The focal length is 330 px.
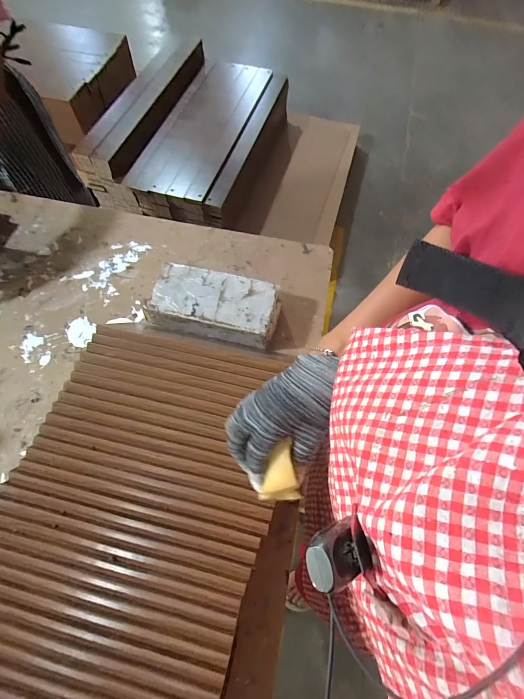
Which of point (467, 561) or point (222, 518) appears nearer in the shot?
point (467, 561)

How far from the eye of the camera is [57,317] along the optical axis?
587 mm

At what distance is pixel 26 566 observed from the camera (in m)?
0.342

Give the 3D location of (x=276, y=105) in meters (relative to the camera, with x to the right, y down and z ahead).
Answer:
(0.080, -1.365, 1.839)

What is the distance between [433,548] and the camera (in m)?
0.143

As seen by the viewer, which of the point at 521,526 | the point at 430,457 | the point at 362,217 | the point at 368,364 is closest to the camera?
the point at 521,526

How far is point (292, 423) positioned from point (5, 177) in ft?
3.232

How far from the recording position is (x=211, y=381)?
429 mm

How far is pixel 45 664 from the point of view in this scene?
31.0 cm

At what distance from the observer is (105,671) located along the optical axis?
12.14 inches

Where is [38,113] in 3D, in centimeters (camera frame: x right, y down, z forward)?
(-55.7, -58.9, 82.1)

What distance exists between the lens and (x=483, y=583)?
0.408ft

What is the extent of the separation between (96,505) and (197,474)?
0.115 metres

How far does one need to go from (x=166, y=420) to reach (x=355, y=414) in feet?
0.878

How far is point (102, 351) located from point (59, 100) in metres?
1.928

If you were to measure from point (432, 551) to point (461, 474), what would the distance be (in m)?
0.035

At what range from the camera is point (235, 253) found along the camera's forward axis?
65.2cm

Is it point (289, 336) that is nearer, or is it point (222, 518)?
point (222, 518)

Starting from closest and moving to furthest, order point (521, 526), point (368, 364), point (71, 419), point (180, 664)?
point (521, 526) → point (368, 364) → point (180, 664) → point (71, 419)

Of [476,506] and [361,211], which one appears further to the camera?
[361,211]

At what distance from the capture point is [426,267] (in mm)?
197

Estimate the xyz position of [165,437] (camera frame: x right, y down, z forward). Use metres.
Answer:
(-0.117, 0.106, 0.396)

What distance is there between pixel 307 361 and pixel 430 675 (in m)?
0.219
